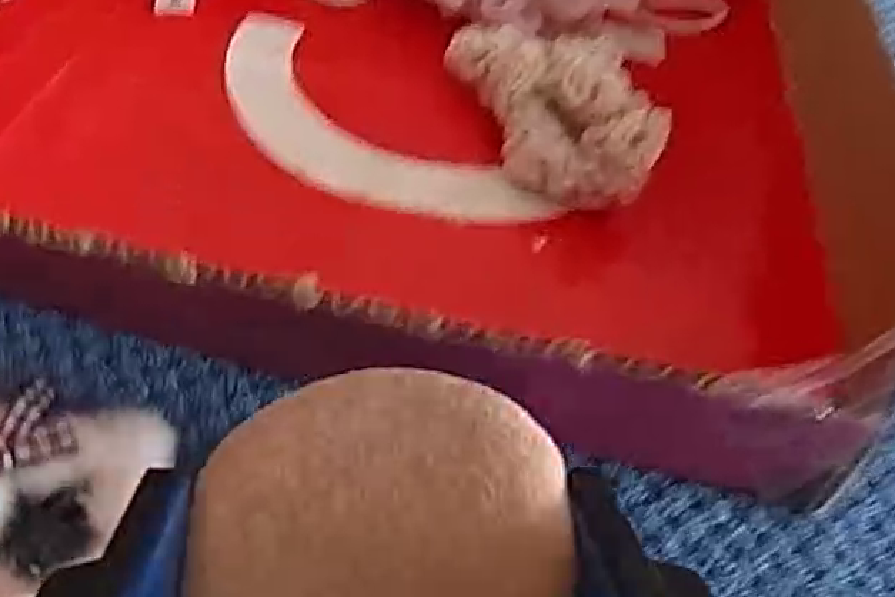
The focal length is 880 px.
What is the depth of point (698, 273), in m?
0.20
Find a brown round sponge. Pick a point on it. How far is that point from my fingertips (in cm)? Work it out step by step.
Where the fingertips would meet: at (377, 510), depth ≈ 12.9 cm
Brown round sponge: at (380, 537), depth ≈ 10.6 cm
Ahead = object depth − fingertip depth = 10.6 − 12.9 = -2.3 cm
Right of the fingertips ≈ 0.0 cm
Down from the fingertips ≈ -0.3 cm
Total distance = √(ahead² + right² + down²) = √((-2.3)² + 0.0² + (-0.3)²) = 2.3 cm
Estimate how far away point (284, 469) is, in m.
0.11
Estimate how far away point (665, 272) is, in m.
0.20
